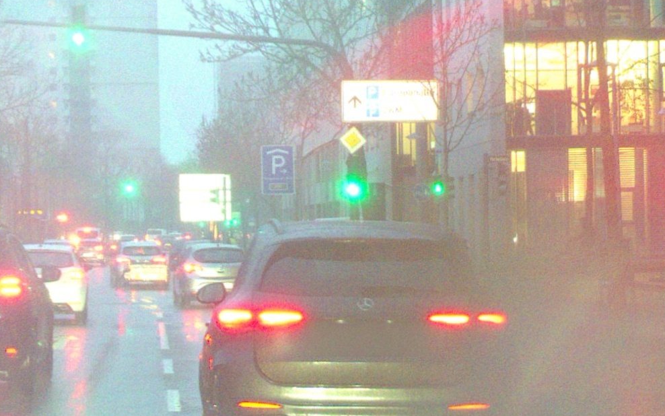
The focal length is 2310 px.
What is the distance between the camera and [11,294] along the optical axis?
21.0 meters

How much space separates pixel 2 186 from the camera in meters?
21.0

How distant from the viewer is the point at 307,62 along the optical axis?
46.6 metres

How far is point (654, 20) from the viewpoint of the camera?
46.2 meters

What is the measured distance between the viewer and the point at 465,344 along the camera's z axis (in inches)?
493

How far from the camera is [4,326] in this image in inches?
825

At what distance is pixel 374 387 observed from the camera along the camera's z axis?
492 inches

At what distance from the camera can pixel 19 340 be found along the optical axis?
21040mm
